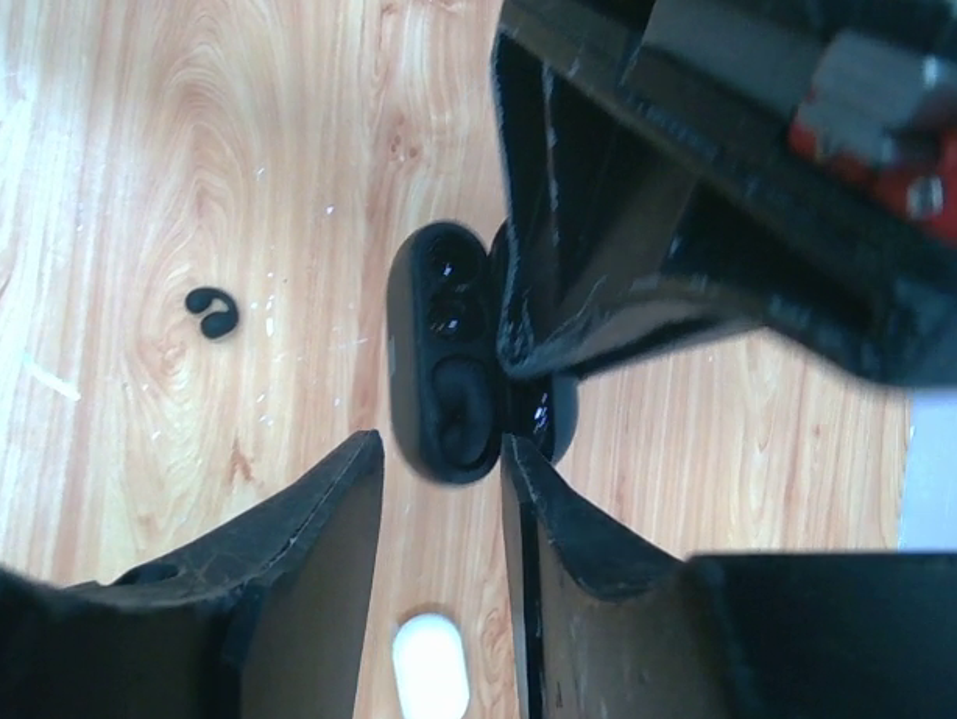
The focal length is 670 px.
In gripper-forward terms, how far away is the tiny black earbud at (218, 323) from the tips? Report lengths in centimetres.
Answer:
Approximately 15.3 cm.
